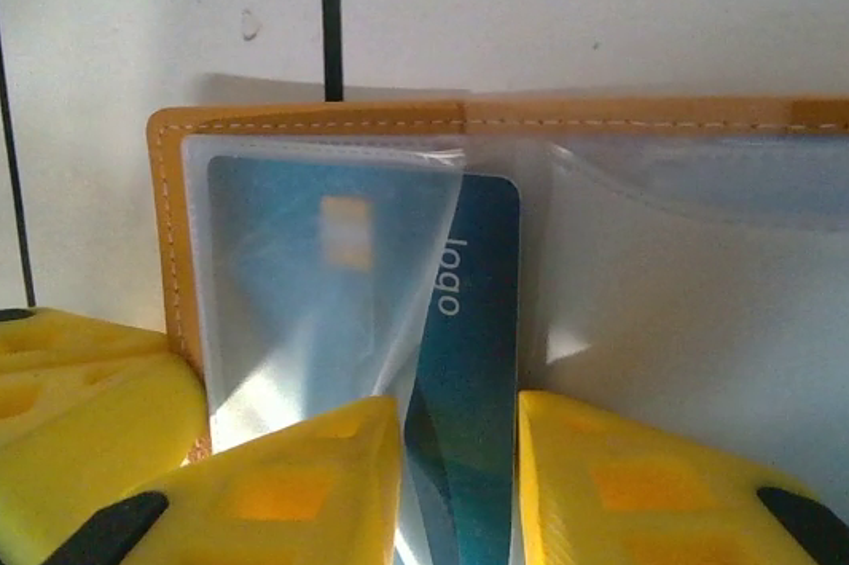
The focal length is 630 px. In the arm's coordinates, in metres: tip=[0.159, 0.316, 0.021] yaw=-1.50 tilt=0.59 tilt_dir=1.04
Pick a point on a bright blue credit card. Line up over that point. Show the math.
Bright blue credit card: at (461, 422)
Spot straight below the gripper: (457, 427)
Gap right in the image ≈ 0.001 m
Gap up in the image ≈ 0.001 m
Image right, in the arm's axes = (cos(yaw), sin(yaw)) = (cos(-1.50), sin(-1.50)) = (0.071, -0.997)
Image up, in the arm's axes = (-sin(yaw), cos(yaw)) = (0.997, 0.071)
Move = gap right × image right + gap up × image up = 0.001 × (0.071, -0.997) + 0.001 × (0.997, 0.071) = (0.001, -0.001) m
Target = tip + move = (0.159, 0.316) + (0.001, -0.001) = (0.160, 0.315) m
Length of the move = √(0.001² + (-0.001)²) = 0.001 m
Already lined up (within 0.02 m)? 0.001 < 0.02, so yes
